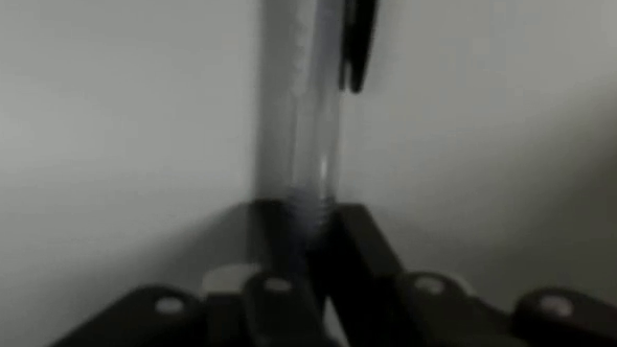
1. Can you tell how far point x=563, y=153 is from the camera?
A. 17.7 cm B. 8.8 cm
A.
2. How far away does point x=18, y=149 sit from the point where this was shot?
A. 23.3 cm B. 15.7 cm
B.
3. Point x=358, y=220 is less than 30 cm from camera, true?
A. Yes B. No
A.
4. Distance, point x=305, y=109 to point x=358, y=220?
2.5 cm
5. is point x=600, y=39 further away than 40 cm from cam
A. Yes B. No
B.
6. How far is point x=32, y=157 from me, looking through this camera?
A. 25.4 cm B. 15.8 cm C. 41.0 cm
B.
